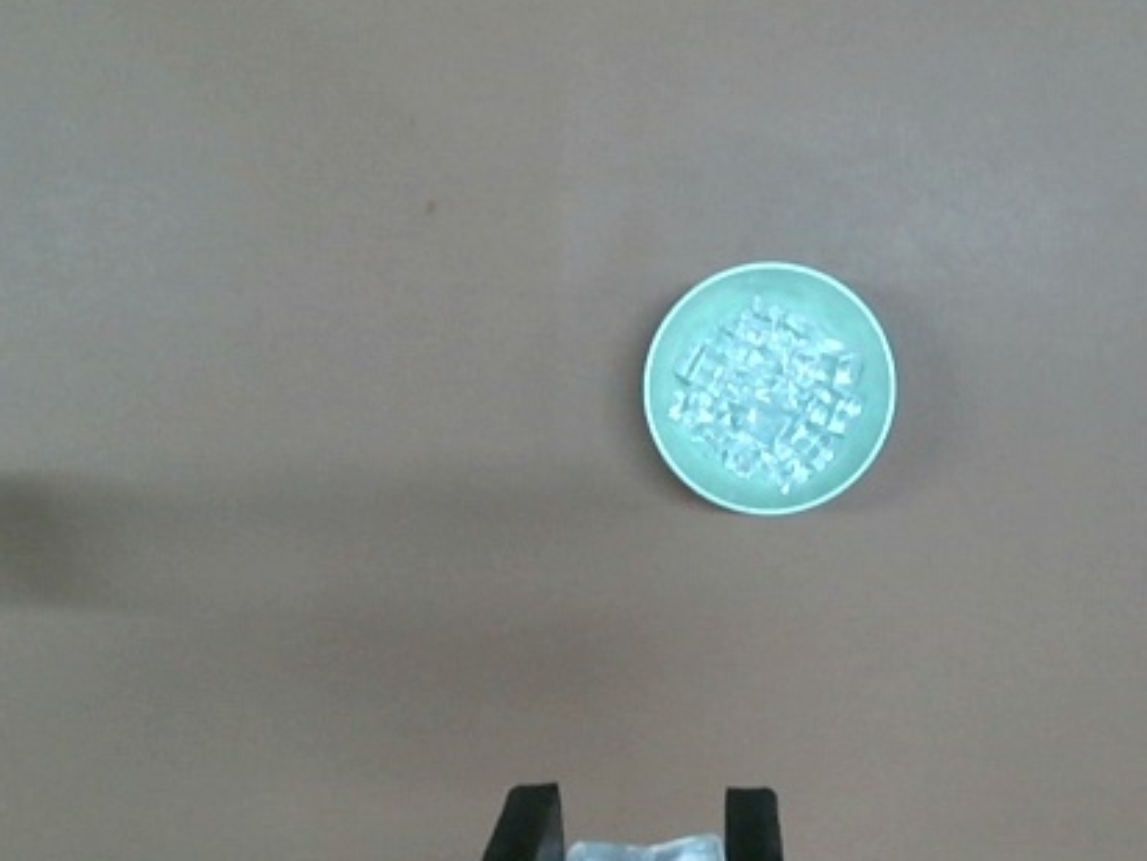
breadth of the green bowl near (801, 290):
14 centimeters
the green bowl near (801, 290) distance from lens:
60 centimeters
